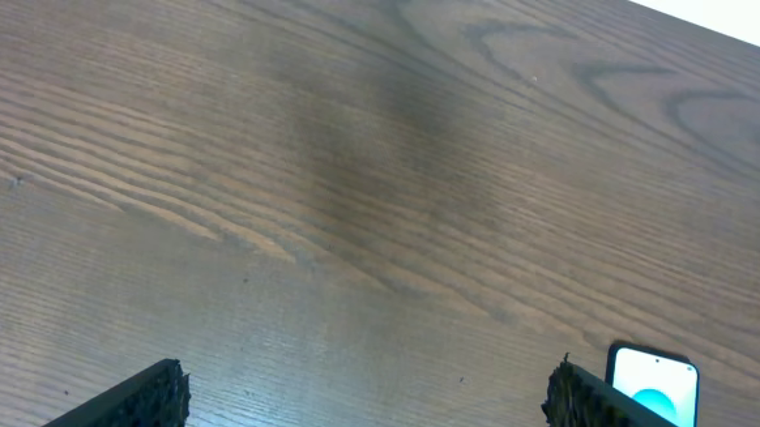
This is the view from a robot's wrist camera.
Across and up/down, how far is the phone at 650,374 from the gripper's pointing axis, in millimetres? Move the gripper 228 mm right and 179 mm down.
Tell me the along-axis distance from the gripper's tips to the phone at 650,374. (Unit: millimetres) Something like 187 mm.
